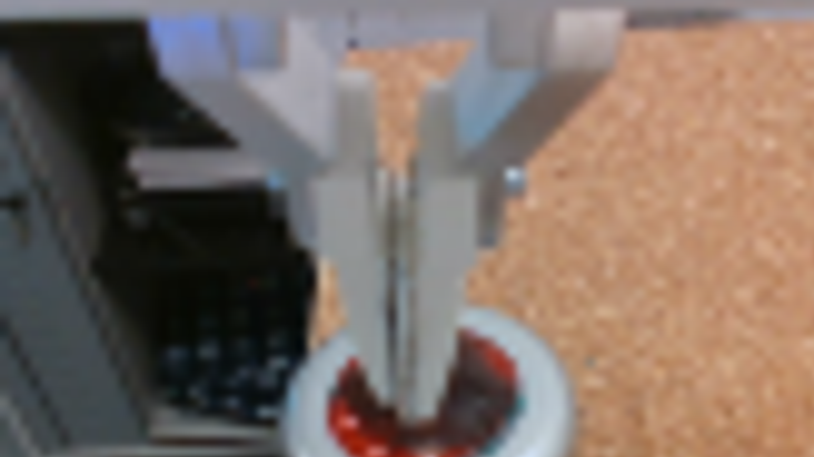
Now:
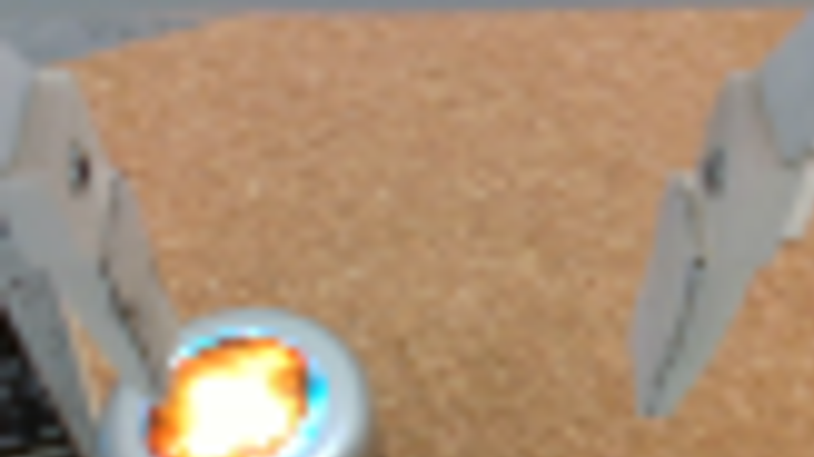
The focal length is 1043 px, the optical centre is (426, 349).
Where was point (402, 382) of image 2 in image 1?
[624, 437]
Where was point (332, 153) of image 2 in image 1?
[628, 185]
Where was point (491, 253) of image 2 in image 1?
[772, 327]
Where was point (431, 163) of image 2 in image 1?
[734, 218]
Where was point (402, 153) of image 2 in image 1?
[703, 200]
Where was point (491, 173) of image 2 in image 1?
[799, 243]
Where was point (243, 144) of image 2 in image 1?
[539, 156]
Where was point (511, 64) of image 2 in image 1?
out of view
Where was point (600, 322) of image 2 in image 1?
out of view
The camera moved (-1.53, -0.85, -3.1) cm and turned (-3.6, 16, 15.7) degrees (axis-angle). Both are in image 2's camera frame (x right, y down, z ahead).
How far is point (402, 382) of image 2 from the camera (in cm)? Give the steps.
In image 1: (624, 437)
Lens distortion: small
With the camera's turn undone = (624, 437) rotated by (3.6, -16, -15.7) degrees = (341, 354)
Parallax in x = 341 - 402 = -61 px
Pixels from centre = 341 - 426 = -85 px
Depth = (focal length × move right - pixels from centre × move ahead) / parallax = (1043 × (-1.53) - (-85) × (-3.1)) / (-61) = (-1595.79 - 263.5) / (-61) = -1859.29 / (-61) = 30.5 cm
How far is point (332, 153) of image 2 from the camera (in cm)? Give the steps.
In image 1: (628, 185)
Lens distortion: small
With the camera's turn undone = (628, 185) rotated by (3.6, -16, -15.7) degrees = (277, 110)
Parallax in x = 277 - 332 = -55 px
Pixels from centre = 277 - 426 = -149 px
Depth = (focal length × move right - pixels from centre × move ahead) / parallax = (1043 × (-1.53) - (-149) × (-3.1)) / (-55) = (-1595.79 - 461.9) / (-55) = -2057.69 / (-55) = 37.4 cm
